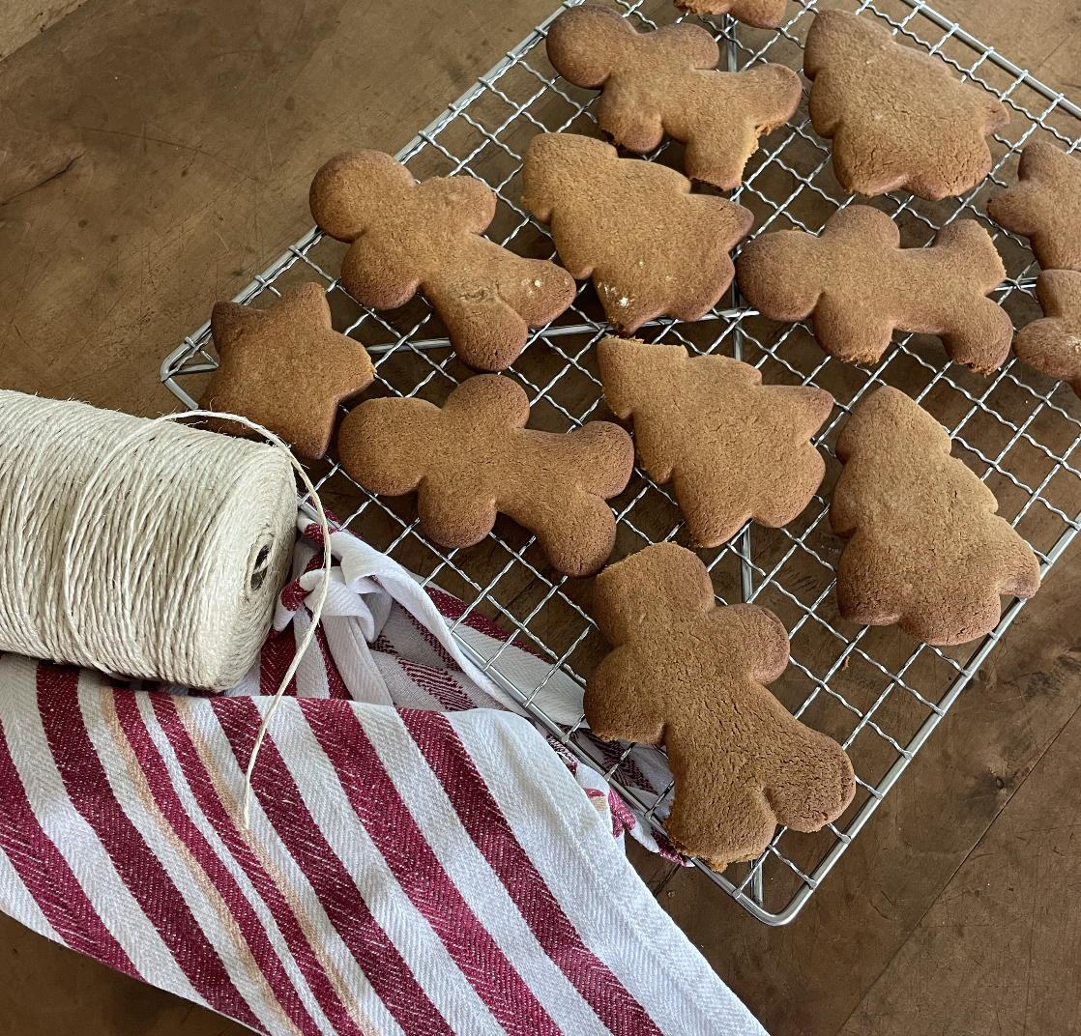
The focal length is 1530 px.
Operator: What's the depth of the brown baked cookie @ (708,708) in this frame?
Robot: Around 44.7 cm
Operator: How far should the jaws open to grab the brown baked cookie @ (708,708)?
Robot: Around 5.8 cm
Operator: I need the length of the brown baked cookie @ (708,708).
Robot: Around 9.3 cm
